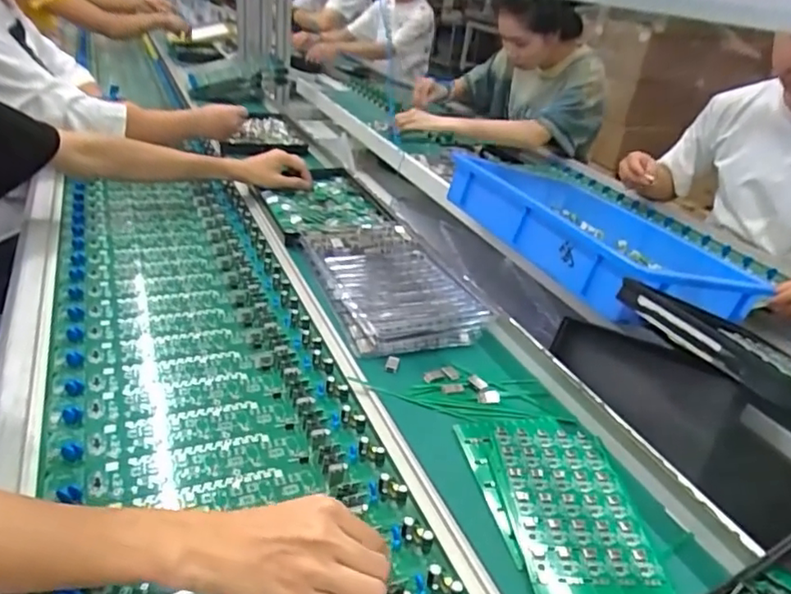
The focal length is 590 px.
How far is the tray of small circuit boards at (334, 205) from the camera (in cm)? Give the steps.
Edge pixels: (259, 192), (394, 221)
Physical size ≈ 23.2 cm
Size in pixels = √((394 - 259)² + (221 - 192)²) = 138 px
Depth = focal length × physical size / size in pixels = 590 × 23.2 / 138 = 99.2 cm
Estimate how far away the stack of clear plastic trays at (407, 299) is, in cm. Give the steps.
Edge pixels: (301, 238), (491, 315)
Physical size ≈ 27.7 cm
Size in pixels = √((491 - 301)² + (315 - 238)²) = 205 px
Depth = focal length × physical size / size in pixels = 590 × 27.7 / 205 = 79.7 cm
